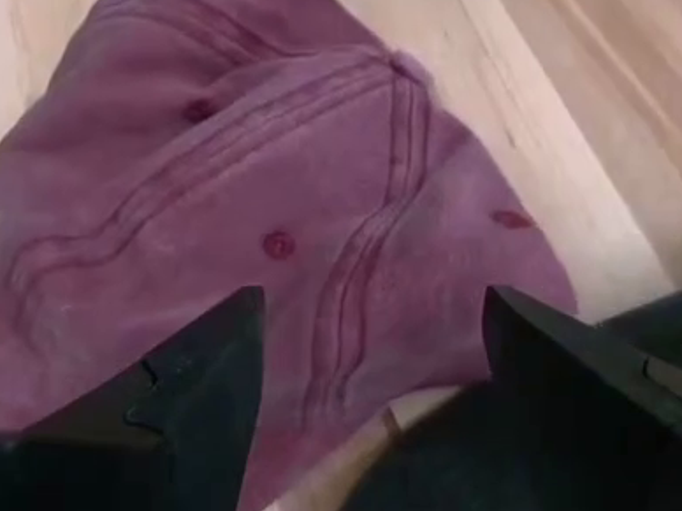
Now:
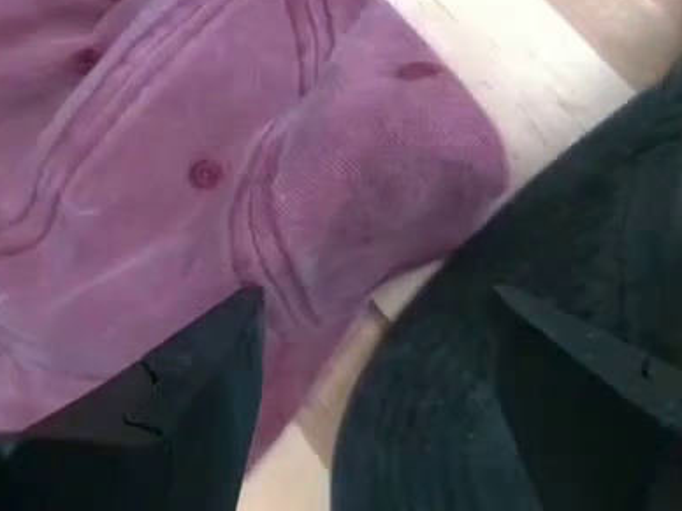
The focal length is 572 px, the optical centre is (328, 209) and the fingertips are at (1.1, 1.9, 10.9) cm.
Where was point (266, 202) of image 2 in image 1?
[360, 295]
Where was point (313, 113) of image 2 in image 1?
[414, 227]
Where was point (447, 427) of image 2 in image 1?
out of view
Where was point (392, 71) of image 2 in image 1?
[489, 211]
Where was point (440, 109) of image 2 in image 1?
[530, 260]
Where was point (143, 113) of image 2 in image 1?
[241, 174]
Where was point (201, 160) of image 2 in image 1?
[278, 232]
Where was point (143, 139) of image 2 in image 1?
[235, 198]
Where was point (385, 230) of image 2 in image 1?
[441, 349]
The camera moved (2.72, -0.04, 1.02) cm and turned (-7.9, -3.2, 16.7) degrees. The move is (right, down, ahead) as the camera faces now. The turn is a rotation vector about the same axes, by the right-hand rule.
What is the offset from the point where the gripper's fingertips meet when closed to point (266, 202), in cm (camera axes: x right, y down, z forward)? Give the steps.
Match in image 1: (360, 295)
Lens distortion: small
Without the rotation = (360, 295) rotated by (7.9, 3.2, -16.7) degrees = (403, 199)
Disparity in x = 403 - 266 = 137 px
Pixels from centre = 403 - 328 = 75 px
Depth = (focal length · move right - pixels from centre · move ahead) / disparity = (572 · 2.72 - 75 · 1.02) / 137 = (1555.84 - 76.5) / 137 = 1479.34 / 137 = 10.8 cm
Right of the camera = (x - centre x) · depth / focal length = (266 - 328) · 10.8 / 572 = -1.2 cm
Down from the camera = (y - centre y) · depth / focal length = (202 - 209) · 10.8 / 572 = -0.1 cm
Offset = (right, down, depth) - fingertips = (-1.2, -0.1, 10.8) - (1.1, 1.9, 10.9) = (-2.3, -2.0, -0.1) cm
Between the fingers? no
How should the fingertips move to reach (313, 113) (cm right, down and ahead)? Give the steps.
Match in image 1: (414, 227)
Lens distortion: small
Without the rotation = (414, 227) rotated by (7.9, 3.2, -16.7) degrees = (437, 118)
Disparity in x = 437 - 313 = 124 px
Pixels from centre = 437 - 328 = 109 px
Depth = (focal length · move right - pixels from centre · move ahead) / disparity = (572 · 2.72 - 109 · 1.02) / 124 = (1555.84 - 111.18) / 124 = 1444.66 / 124 = 11.7 cm
Right of the camera = (x - centre x) · depth / focal length = (313 - 328) · 11.7 / 572 = -0.3 cm
Down from the camera = (y - centre y) · depth / focal length = (113 - 209) · 11.7 / 572 = -2.0 cm
Offset = (right, down, depth) - fingertips = (-0.3, -2.0, 11.7) - (1.1, 1.9, 10.9) = (-1.4, -3.9, 0.8) cm
Between the fingers? no
